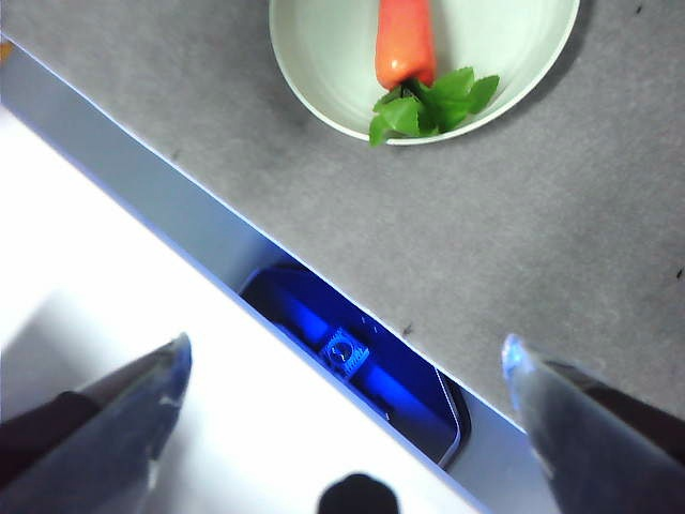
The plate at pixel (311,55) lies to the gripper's left.
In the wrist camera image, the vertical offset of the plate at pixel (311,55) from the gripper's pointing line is 8.1cm up.
